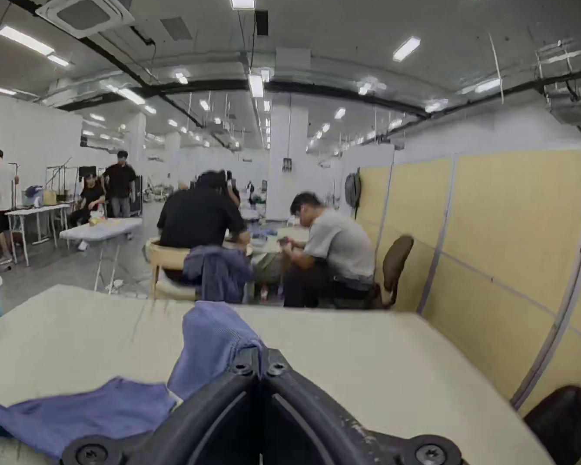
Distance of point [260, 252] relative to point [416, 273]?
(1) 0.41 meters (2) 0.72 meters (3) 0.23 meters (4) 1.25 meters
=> (4)
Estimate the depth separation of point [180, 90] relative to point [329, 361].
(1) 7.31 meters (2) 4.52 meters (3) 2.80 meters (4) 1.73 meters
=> (2)
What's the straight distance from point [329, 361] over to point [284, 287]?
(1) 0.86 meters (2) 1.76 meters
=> (1)
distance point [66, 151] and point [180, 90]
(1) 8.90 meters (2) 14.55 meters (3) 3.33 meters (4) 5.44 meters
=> (3)
